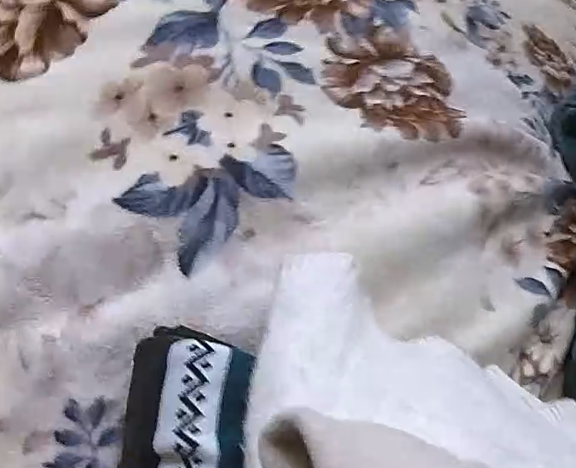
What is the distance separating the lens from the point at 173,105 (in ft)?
0.936

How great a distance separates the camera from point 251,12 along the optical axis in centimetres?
34.2

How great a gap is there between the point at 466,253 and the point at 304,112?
5.79 inches

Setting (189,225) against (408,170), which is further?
(408,170)

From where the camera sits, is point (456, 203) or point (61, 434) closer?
point (61, 434)

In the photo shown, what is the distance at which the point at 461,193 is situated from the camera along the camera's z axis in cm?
35.8

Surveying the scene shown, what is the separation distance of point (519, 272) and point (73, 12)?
36.3cm

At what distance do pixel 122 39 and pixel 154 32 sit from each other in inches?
0.86

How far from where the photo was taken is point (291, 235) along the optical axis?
11.26 inches

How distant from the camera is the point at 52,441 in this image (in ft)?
0.636

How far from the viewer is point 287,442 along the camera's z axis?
0.378 feet

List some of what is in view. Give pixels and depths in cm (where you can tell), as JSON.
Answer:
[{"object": "white cloth", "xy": [368, 361]}, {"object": "floral blanket", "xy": [27, 187], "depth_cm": 23.1}]

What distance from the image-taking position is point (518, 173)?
1.322 feet

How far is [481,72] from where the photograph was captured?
44.6 centimetres

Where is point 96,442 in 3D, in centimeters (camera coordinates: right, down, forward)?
(-8.9, 8.5, 20.3)

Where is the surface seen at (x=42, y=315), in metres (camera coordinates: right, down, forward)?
(-0.113, 0.029, 0.212)

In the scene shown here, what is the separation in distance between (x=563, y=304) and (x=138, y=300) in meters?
0.323

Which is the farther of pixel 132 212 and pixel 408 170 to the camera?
pixel 408 170
